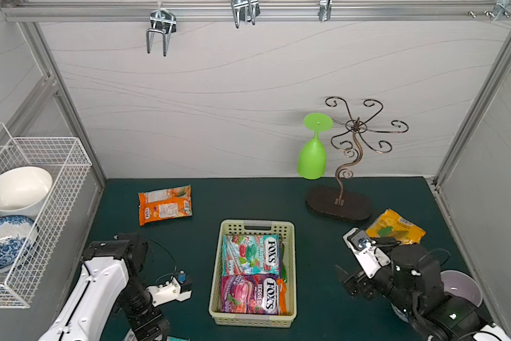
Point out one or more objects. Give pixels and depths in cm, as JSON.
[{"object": "purple Fox's berries candy bag", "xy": [253, 294], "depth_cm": 90.7}, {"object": "orange Fox's candy bag", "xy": [156, 204], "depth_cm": 114.7}, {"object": "pale green plastic basket", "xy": [254, 272], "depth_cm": 94.2}, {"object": "teal Fox's mint candy bag", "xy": [243, 254], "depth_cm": 97.0}, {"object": "white bowl", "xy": [14, 190], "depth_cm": 72.3}, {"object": "lilac bowl", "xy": [454, 283], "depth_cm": 93.9}]
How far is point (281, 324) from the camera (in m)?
0.893
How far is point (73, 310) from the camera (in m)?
0.482
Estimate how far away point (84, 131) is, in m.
1.097
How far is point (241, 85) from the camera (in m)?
0.987
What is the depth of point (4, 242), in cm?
66.7
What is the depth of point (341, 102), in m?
0.992
